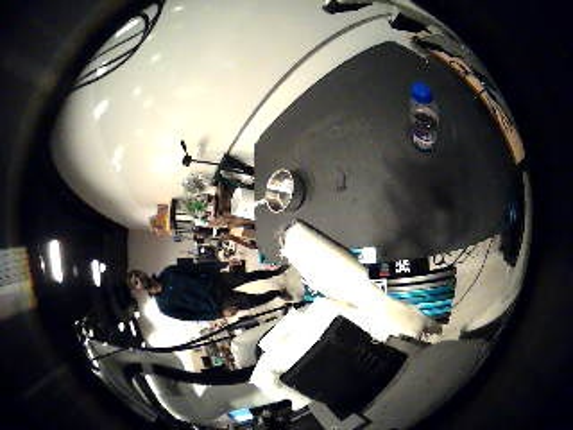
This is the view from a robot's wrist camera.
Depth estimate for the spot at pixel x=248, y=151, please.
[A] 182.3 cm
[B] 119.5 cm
B
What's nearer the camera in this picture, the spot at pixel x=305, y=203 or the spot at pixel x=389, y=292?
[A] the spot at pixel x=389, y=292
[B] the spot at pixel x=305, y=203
A
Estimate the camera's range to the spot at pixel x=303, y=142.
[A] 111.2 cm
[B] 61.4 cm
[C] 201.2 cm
B
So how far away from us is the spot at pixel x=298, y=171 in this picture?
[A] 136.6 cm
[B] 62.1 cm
B
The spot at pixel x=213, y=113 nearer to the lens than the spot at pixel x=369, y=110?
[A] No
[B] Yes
A
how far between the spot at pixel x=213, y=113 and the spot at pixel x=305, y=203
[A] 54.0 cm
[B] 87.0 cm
B
